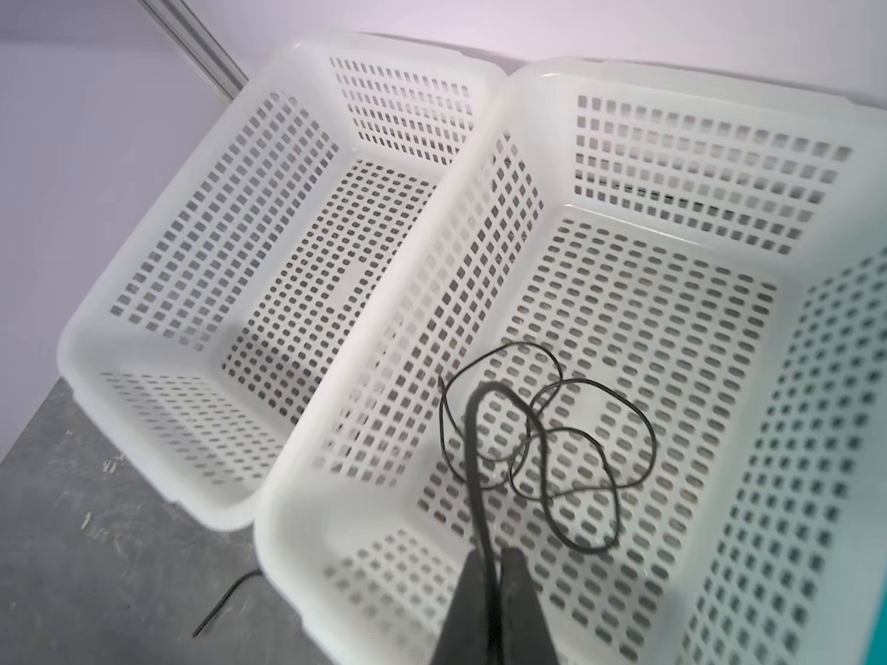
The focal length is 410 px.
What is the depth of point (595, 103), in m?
0.280
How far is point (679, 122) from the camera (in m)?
0.260
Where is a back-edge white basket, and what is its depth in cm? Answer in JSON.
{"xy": [212, 323], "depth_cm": 40.7}
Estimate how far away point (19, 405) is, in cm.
48.4
